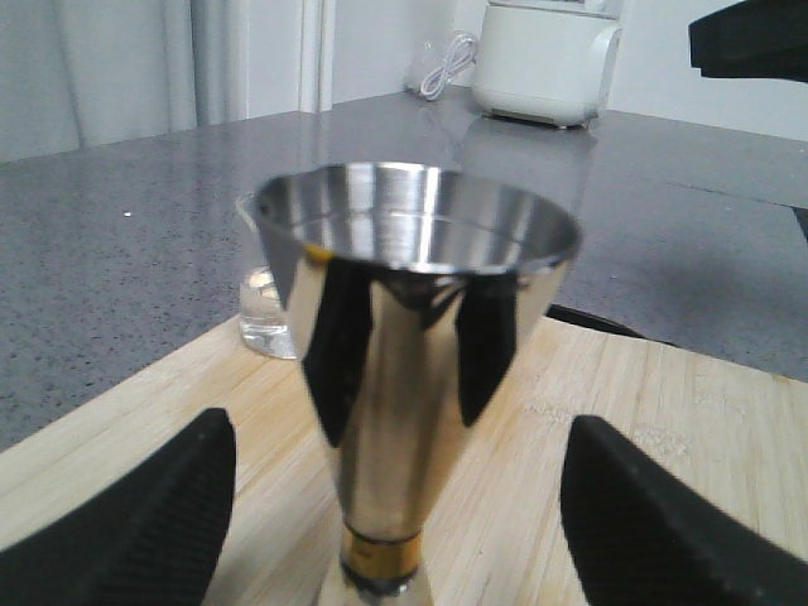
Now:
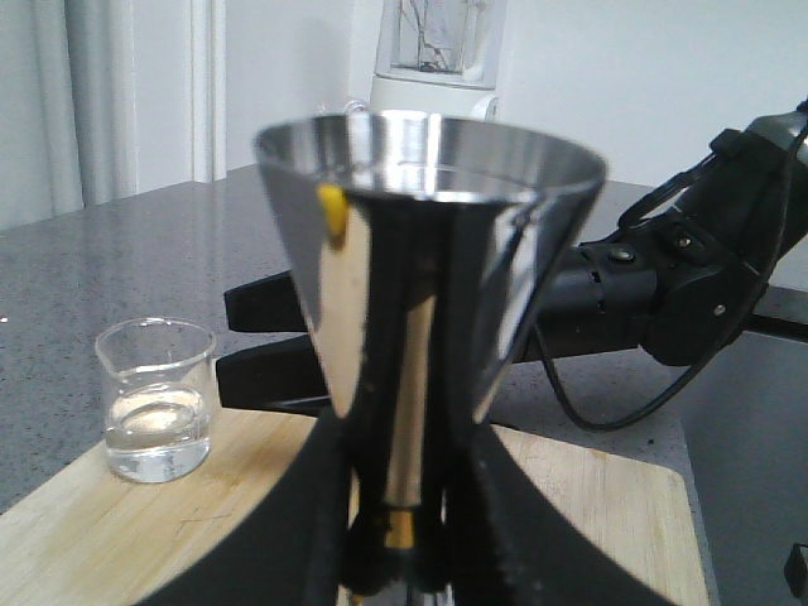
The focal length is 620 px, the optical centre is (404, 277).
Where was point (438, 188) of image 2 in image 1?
moved
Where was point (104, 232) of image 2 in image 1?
[217, 148]
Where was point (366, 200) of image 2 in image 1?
moved
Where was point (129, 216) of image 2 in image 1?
[239, 136]
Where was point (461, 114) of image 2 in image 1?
[580, 46]
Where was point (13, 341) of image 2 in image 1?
[137, 232]
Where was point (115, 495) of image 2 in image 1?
[250, 366]
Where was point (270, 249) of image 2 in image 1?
hidden
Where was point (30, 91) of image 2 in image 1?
[152, 0]
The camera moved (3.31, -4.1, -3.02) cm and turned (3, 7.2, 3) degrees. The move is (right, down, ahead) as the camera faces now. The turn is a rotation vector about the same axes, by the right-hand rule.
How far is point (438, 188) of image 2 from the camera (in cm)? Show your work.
In image 1: it moved, so can't triangulate
Depth by eye ≈ 11.3 cm
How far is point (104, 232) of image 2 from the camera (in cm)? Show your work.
In image 1: (217, 148)
Lens distortion: small
With the camera's turn undone = (217, 148) rotated by (-3, -7.2, -3) degrees = (124, 189)
Disparity in y = 189 − 232 = -43 px
Pixels from centre = 189 − 277 = -88 px
Depth = (focal length × move down − pixels from centre × move ahead) / disparity = (620 × (-4.1) − (-88) × (-3.02)) / (-43) = (-2542 − 265.76) / (-43) = -2807.76 / (-43) = 65.3 cm
